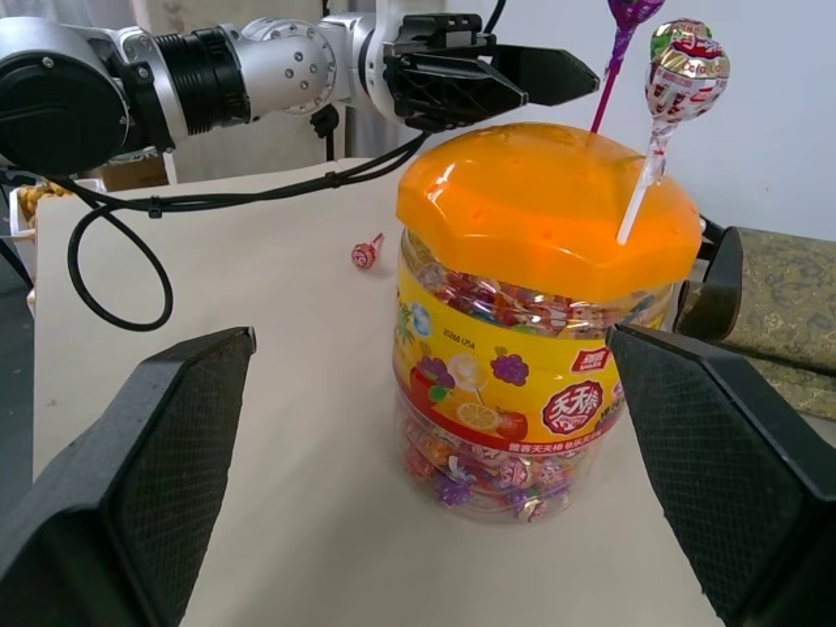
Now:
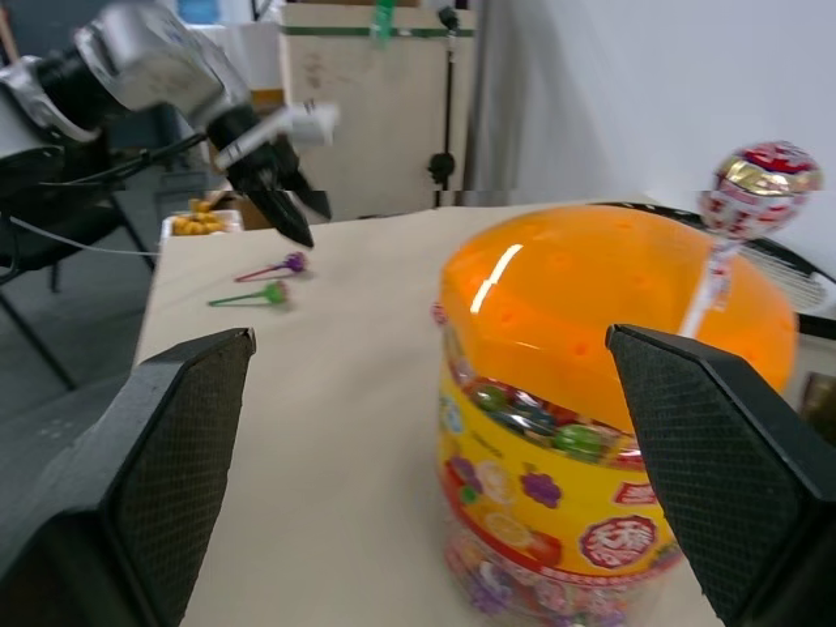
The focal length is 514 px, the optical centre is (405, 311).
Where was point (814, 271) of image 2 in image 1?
hidden
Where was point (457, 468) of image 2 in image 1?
[426, 370]
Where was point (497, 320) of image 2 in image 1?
[468, 218]
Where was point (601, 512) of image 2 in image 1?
[562, 382]
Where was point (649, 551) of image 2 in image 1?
[596, 414]
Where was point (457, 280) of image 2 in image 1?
[420, 192]
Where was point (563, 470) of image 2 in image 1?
[530, 348]
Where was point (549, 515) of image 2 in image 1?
[517, 393]
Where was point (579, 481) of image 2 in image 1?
[544, 355]
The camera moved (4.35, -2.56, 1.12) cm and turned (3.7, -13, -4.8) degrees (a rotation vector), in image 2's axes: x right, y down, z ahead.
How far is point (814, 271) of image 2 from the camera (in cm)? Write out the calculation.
Match in image 1: hidden, so can't triangulate
Estimated depth ~ 60.0 cm
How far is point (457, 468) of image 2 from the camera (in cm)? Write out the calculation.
Match in image 1: (426, 370)
Lens distortion: small
With the camera's turn undone = (426, 370) rotated by (-3.7, 13, 4.8) degrees = (540, 413)
Parallax in x = 540 - 457 = 83 px
Pixels from centre = 540 - 405 = 135 px
Depth = (focal length * move right - pixels from centre * move ahead) / parallax = (514 * 4.35 - 135 * 1.12) / 83 = (2235.9 - 151.2) / 83 = 2084.7 / 83 = 25.1 cm
